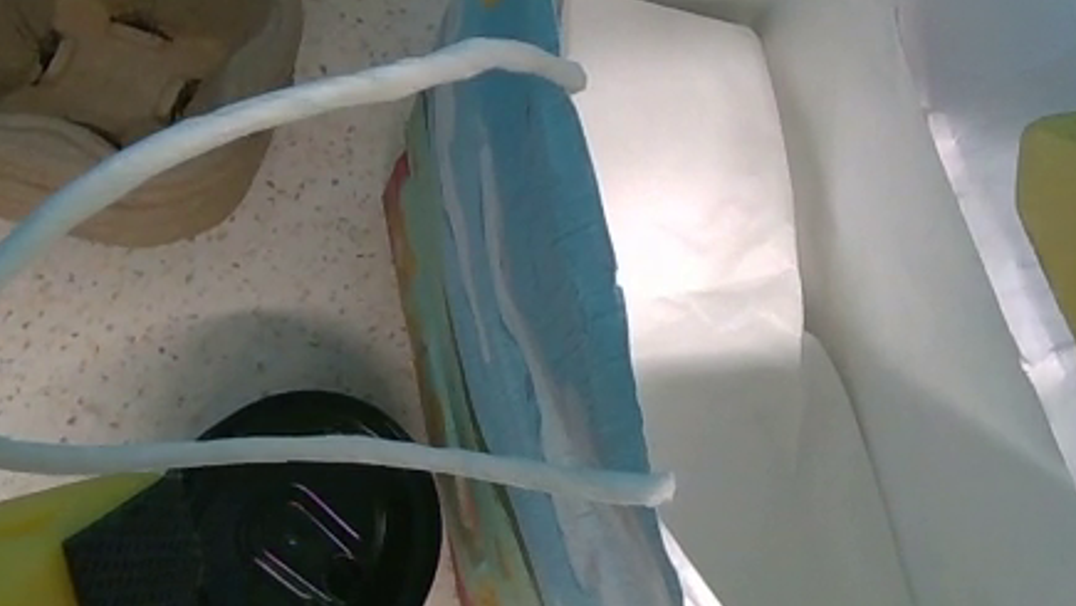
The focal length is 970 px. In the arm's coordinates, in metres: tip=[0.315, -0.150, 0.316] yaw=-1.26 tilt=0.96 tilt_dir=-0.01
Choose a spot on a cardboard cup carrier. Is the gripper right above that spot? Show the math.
Cardboard cup carrier: at (50, 65)
Spot straight below the gripper: (338, 575)
Gap right in the image ≈ -0.118 m
Gap up in the image ≈ 0.158 m
Image right, in the arm's axes = (cos(yaw), sin(yaw)) = (cos(-1.26), sin(-1.26)) = (0.306, -0.952)
Image up, in the arm's axes = (-sin(yaw), cos(yaw)) = (0.952, 0.306)
Move = gap right × image right + gap up × image up = -0.118 × (0.306, -0.952) + 0.158 × (0.952, 0.306) = (0.114, 0.161) m
New position = tip + move = (0.315, -0.150) + (0.114, 0.161) = (0.429, 0.011) m
Length of the move = √(0.114² + 0.161²) = 0.197 m
Lined up (within 0.02 m)? 0.197 ≥ 0.02, so no
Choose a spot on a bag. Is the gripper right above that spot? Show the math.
Bag: at (842, 77)
Spot straight below the gripper: (338, 575)
Gap right in the image ≈ 0.110 m
Gap up in the image ≈ 0.136 m
Image right, in the arm's axes = (cos(yaw), sin(yaw)) = (cos(-1.26), sin(-1.26)) = (0.306, -0.952)
Image up, in the arm's axes = (-sin(yaw), cos(yaw)) = (0.952, 0.306)
Move = gap right × image right + gap up × image up = 0.110 × (0.306, -0.952) + 0.136 × (0.952, 0.306) = (0.163, -0.063) m
New position = tip + move = (0.315, -0.150) + (0.163, -0.063) = (0.478, -0.213) m
Length of the move = √(0.163² + (-0.063)²) = 0.175 m
Lined up (within 0.02 m)? 0.175 ≥ 0.02, so no
